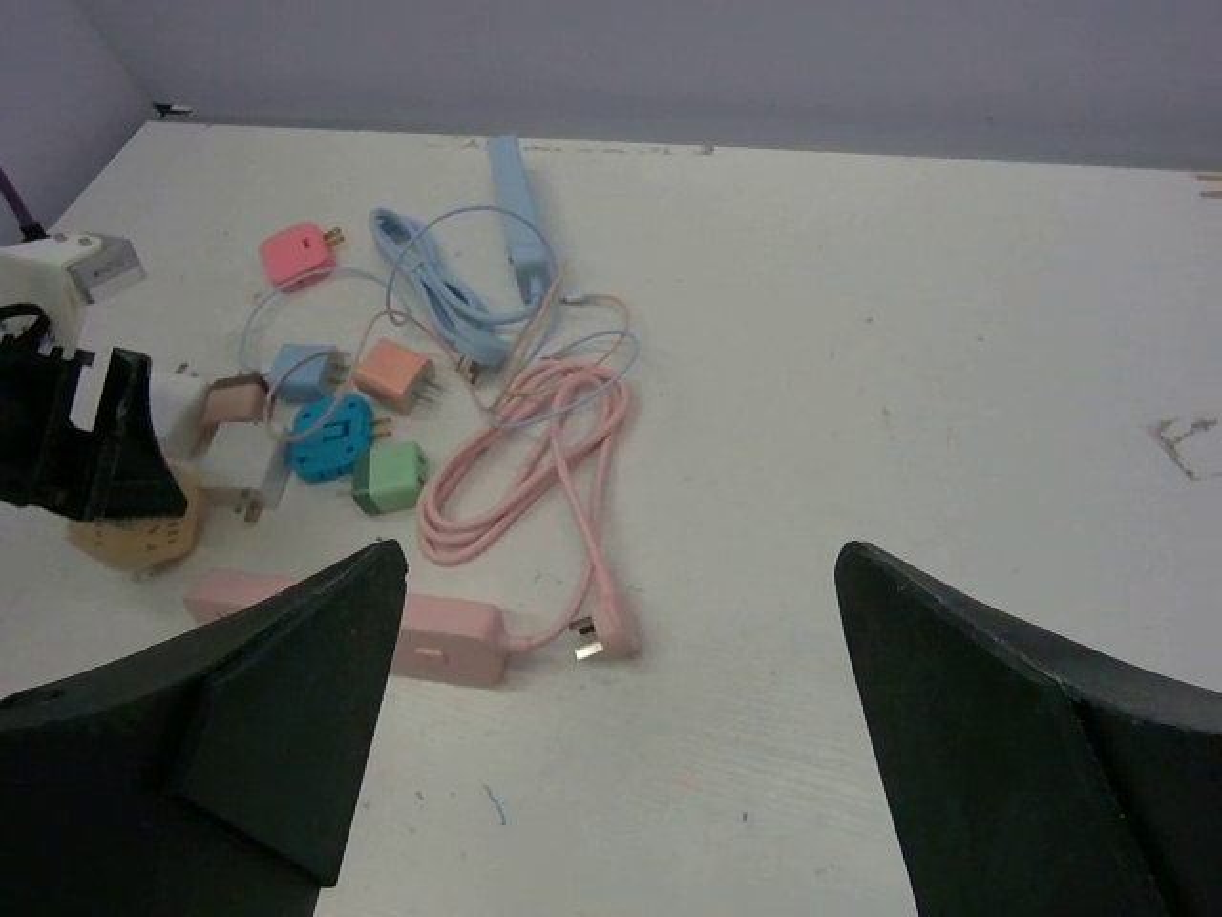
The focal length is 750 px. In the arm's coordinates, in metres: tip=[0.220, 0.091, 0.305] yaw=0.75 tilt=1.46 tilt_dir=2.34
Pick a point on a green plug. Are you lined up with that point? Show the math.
Green plug: at (392, 469)
Going straight down, the gripper lands at: (712, 810)
Gap right in the picture ≈ -0.199 m
Gap up in the picture ≈ 0.212 m
Picture right, in the arm's axes = (cos(yaw), sin(yaw)) = (cos(0.75), sin(0.75)) = (0.732, 0.682)
Picture up, in the arm's axes = (-sin(yaw), cos(yaw)) = (-0.682, 0.732)
Move = gap right × picture right + gap up × picture up = -0.199 × (0.732, 0.682) + 0.212 × (-0.682, 0.732) = (-0.290, 0.019) m
New position = tip + move = (0.220, 0.091) + (-0.290, 0.019) = (-0.070, 0.110) m
Distance to move = √((-0.290)² + 0.019²) = 0.291 m
Lined up (within 0.02 m)? 0.291 ≥ 0.02, so no
